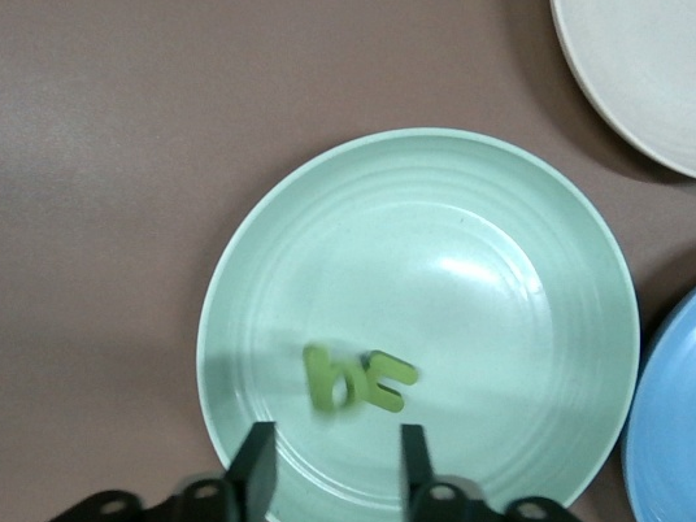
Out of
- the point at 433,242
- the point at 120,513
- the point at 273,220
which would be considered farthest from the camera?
the point at 433,242

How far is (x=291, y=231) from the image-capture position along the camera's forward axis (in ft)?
0.717

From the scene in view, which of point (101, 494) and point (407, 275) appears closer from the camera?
point (101, 494)

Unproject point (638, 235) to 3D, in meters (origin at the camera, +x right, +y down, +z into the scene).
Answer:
(0.148, -0.013, 0.250)

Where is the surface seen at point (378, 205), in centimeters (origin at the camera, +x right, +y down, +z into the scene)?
(1.4, -2.5, 22.8)

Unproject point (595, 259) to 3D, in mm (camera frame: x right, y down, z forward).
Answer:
(114, -1, 226)

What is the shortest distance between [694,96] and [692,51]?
2.2cm

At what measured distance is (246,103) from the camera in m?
0.229

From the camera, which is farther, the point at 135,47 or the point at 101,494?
the point at 135,47

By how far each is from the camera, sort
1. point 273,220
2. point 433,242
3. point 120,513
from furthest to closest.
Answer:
point 433,242, point 273,220, point 120,513

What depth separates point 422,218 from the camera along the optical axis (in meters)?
0.232

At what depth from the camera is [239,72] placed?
22.8cm

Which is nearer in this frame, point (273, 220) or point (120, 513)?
point (120, 513)

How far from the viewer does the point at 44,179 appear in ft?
0.735

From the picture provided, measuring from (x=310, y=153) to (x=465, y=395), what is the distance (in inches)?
5.38

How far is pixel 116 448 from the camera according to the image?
23.4 cm

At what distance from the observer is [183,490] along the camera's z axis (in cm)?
11.8

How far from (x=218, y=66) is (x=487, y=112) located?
0.125 meters

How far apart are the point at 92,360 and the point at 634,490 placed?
26.5 centimetres

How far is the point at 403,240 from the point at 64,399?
171 millimetres

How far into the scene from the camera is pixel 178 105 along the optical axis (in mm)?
227

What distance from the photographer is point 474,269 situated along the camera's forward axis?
23.7 centimetres
